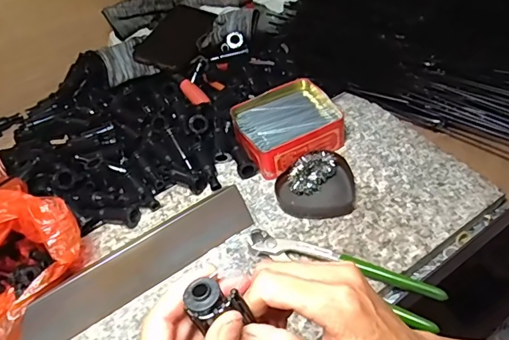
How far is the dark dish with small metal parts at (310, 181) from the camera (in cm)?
54.9
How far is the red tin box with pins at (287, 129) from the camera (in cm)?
59.9
